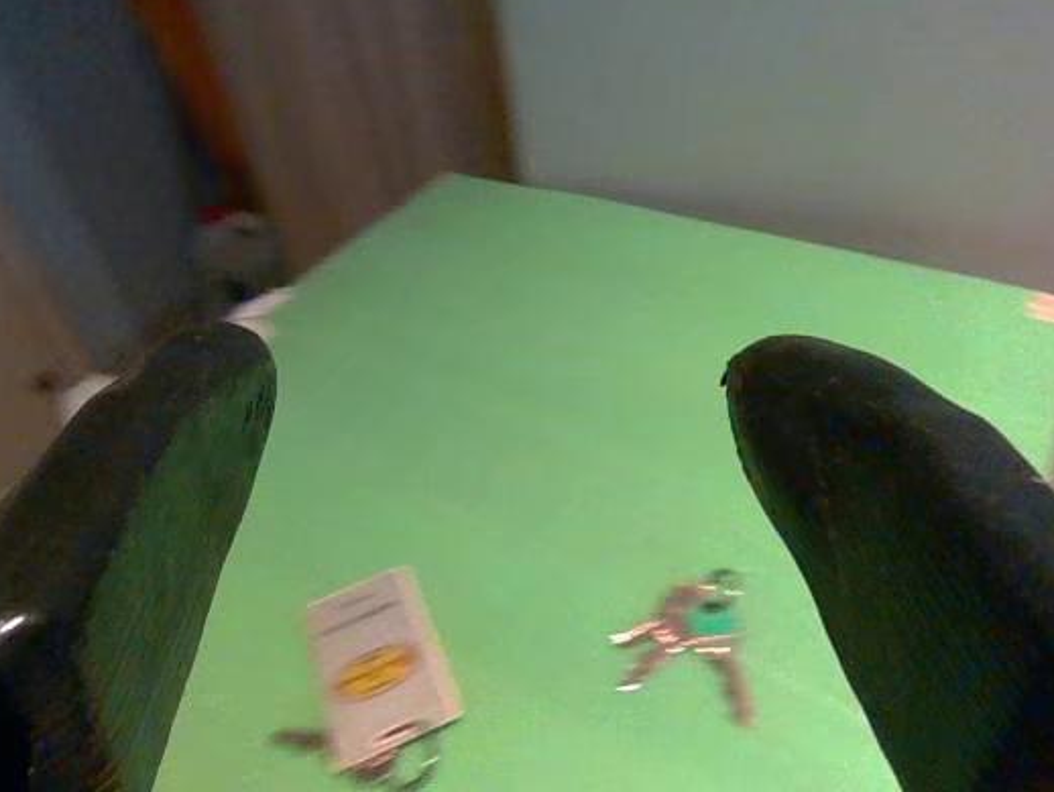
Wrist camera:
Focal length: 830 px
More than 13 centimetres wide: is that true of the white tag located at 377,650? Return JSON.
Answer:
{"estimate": false}
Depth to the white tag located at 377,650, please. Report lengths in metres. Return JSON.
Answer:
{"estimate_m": 0.35}
